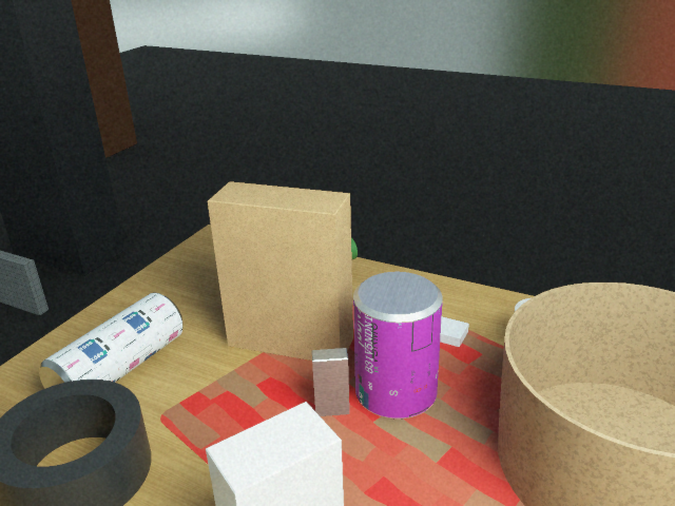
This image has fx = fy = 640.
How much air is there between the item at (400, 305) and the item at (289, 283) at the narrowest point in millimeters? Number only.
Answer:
28
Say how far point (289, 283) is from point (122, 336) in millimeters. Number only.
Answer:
163
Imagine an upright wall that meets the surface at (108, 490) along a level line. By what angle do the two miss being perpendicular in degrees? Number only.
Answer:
90
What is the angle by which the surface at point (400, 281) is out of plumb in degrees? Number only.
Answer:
90
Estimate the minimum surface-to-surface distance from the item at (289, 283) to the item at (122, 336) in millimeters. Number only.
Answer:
44
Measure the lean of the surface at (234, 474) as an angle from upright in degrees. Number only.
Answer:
90
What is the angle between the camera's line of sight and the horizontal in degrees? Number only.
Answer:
29
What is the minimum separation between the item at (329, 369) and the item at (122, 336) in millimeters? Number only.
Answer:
166
